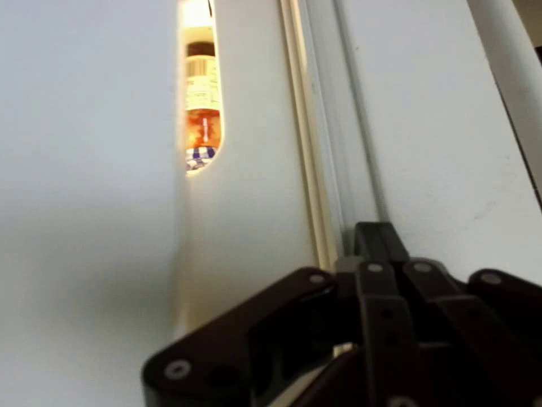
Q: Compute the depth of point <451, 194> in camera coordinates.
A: About 17.8 cm from the camera.
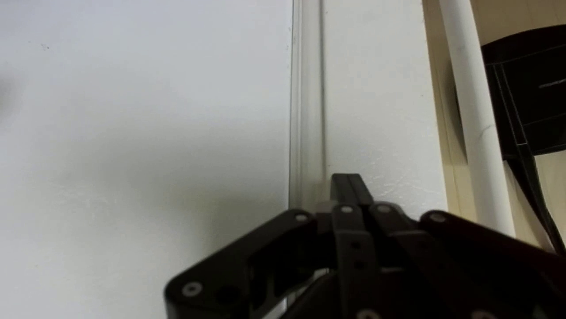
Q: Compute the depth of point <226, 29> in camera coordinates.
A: About 23.4 cm from the camera.
